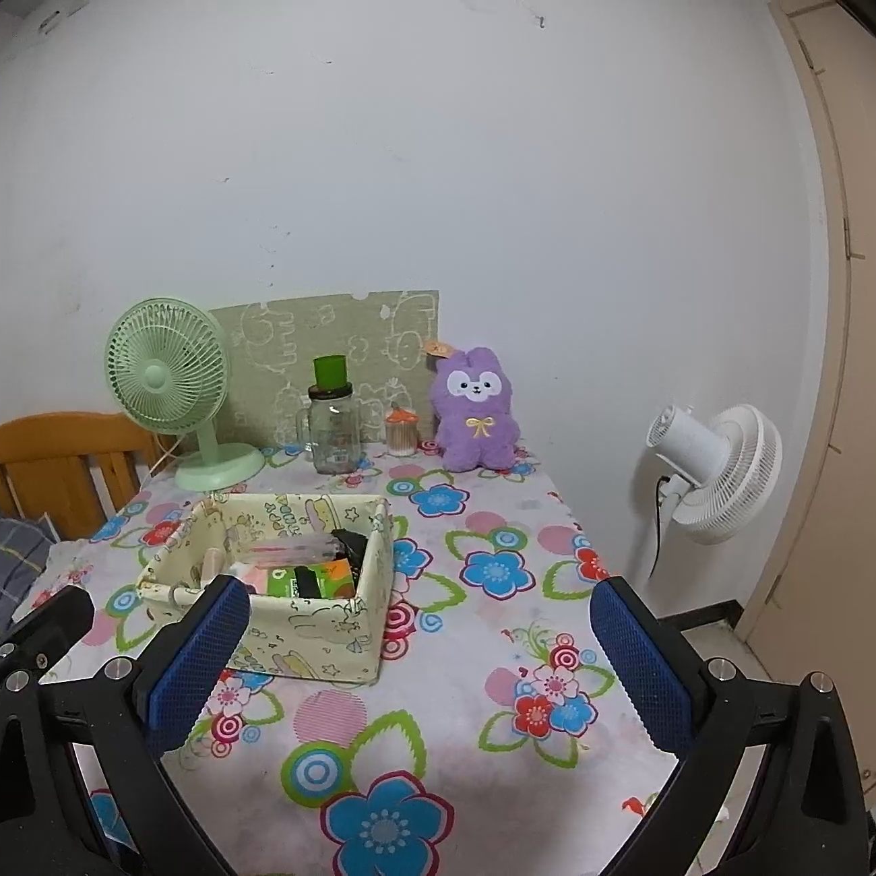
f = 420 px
To reach where the cartoon-print fabric storage box at column 329, row 640 sits, must the white fan move closer to the camera or farther from the camera?
(A) closer
(B) farther
(A) closer
Which way, left or right, should the purple plush rabbit be dragged across the image to reach the cartoon-print fabric storage box at column 329, row 640?
(A) left
(B) right
(A) left
For moving the cartoon-print fabric storage box at column 329, row 640 to the purple plush rabbit, state the direction in the image: up or down.
(A) up
(B) down
(A) up
Is the purple plush rabbit skinnier than 0.2 metres?
(A) Yes
(B) No
(A) Yes
Determine if the cartoon-print fabric storage box at column 329, row 640 sits right or left of the white fan in the picture.
(A) right
(B) left
(B) left
To land on the cartoon-print fabric storage box at column 329, row 640, should the white fan move up or down on screen?
(A) down
(B) up
(A) down
Is the cartoon-print fabric storage box at column 329, row 640 closer to the camera than the purple plush rabbit? Choose closer if so, farther if not.
(A) closer
(B) farther
(A) closer
